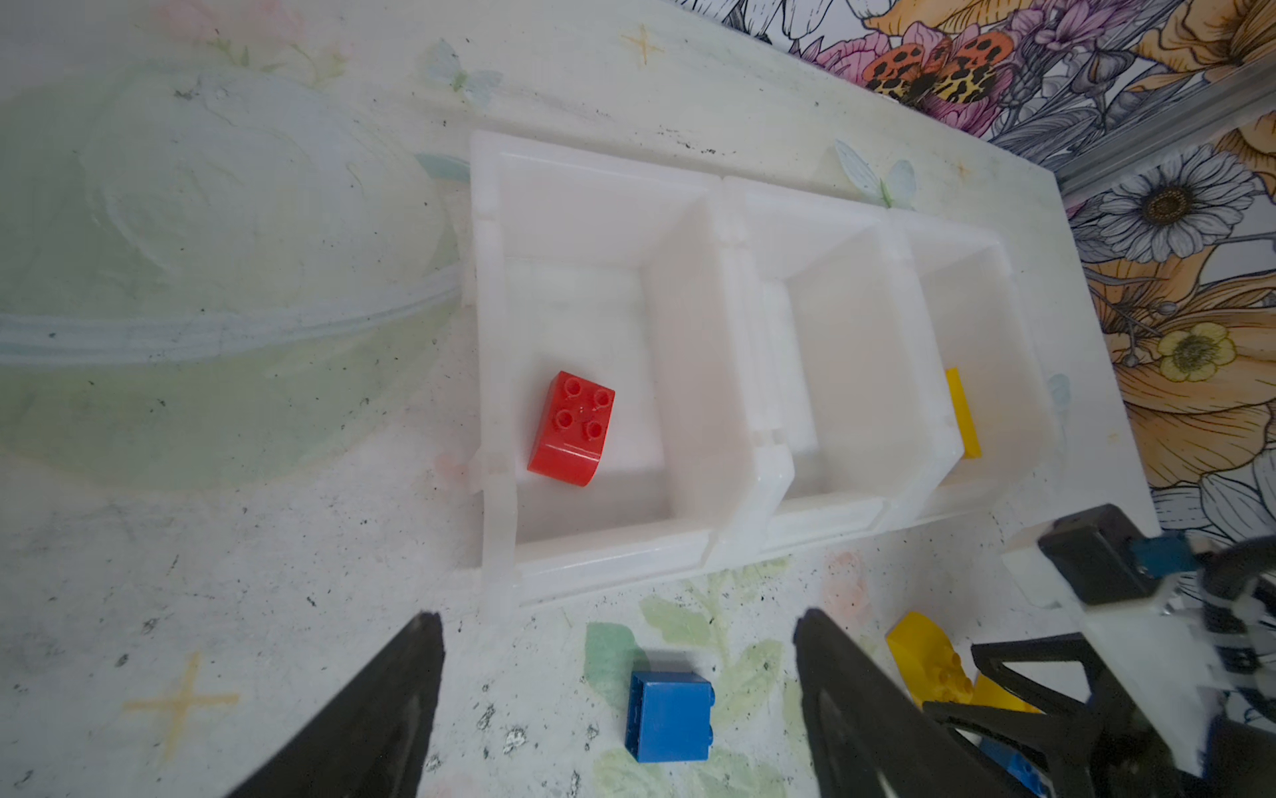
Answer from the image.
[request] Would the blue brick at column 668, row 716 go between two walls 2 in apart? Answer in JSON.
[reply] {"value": true}
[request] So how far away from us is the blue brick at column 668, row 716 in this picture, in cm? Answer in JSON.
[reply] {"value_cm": 21.1}
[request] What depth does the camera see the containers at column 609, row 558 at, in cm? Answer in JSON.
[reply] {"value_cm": 19.0}
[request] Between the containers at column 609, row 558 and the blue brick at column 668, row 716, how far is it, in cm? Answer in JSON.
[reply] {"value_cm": 8.5}
